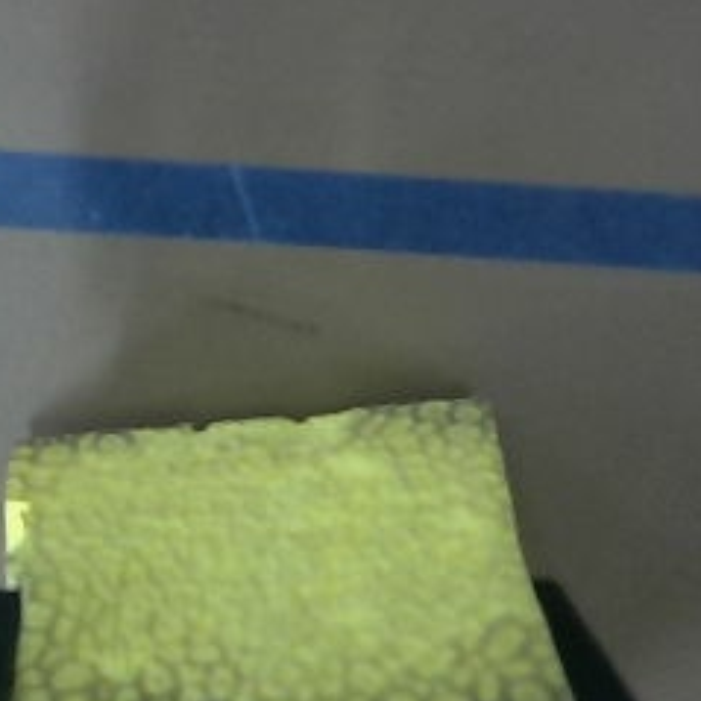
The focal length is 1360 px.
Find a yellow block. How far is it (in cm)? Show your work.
Pixel: (288, 652)
Endpoints: (24, 629), (544, 629)
Span in the image = 544 − 24 = 520 px
Physical span ≈ 5.4 cm
Distance = focal length × physical span / span in the image = 1360 × 5.4 / 520 = 14.1 cm
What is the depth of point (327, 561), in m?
0.151
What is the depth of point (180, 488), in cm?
16.5
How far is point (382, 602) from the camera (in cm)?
14.5
